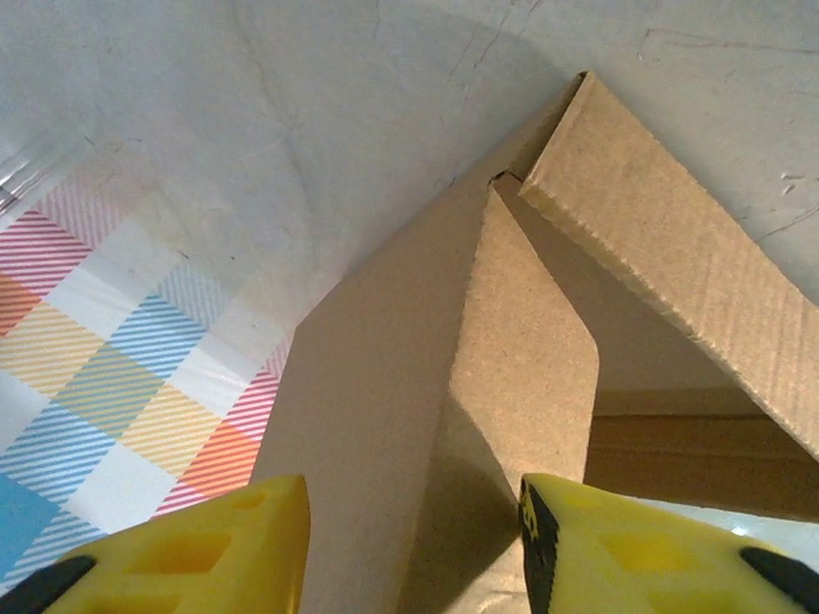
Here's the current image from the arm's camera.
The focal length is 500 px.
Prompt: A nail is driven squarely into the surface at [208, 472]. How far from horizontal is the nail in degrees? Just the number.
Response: 0

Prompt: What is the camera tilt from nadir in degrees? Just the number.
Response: 65

